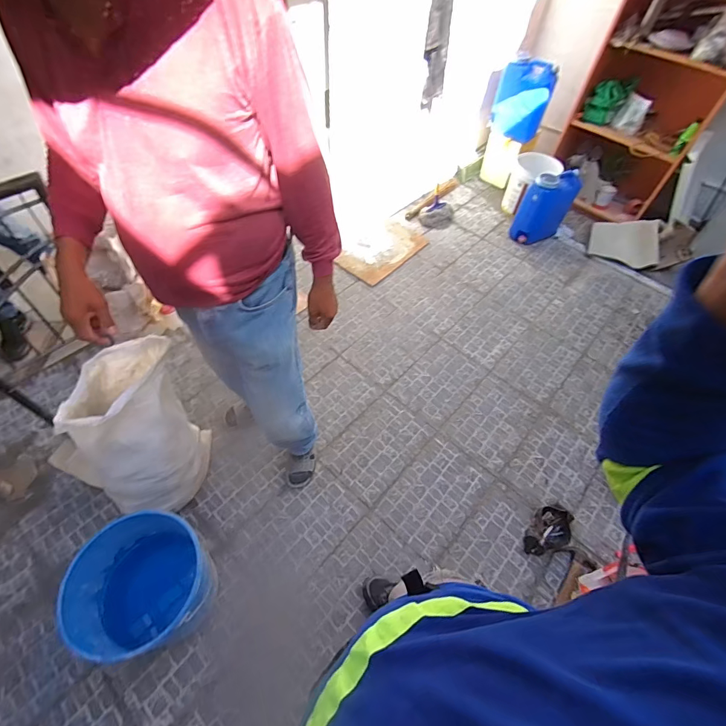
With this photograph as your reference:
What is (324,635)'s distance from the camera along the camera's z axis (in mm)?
1252

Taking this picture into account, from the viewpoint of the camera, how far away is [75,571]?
1041mm

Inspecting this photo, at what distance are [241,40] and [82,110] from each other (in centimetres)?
27.5

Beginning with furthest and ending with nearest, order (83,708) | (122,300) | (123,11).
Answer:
(122,300)
(83,708)
(123,11)

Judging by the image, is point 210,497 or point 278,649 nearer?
point 278,649

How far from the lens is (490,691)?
22.1 centimetres

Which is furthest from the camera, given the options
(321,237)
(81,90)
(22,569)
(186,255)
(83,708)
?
(22,569)

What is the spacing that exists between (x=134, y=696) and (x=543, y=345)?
2.202m

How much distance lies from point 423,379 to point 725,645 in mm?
1736

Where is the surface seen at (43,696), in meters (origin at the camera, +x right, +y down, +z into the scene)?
(-0.957, 1.000, 1.148)

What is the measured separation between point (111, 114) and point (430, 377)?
1.591m

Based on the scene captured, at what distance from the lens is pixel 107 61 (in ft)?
1.692

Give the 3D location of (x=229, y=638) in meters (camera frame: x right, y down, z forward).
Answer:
(-0.443, 0.915, 1.274)

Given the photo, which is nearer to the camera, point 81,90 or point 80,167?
point 81,90

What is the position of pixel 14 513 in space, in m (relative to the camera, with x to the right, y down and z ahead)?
(-1.336, 0.575, 1.467)

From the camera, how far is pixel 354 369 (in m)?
1.936

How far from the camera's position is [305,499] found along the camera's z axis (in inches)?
60.03

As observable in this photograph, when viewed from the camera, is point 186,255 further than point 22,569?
No

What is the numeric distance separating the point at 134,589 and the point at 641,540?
4.685 feet

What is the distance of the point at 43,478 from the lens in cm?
152.0

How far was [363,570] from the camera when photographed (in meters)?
1.386

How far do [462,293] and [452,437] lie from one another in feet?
3.144

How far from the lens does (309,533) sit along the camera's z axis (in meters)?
1.452
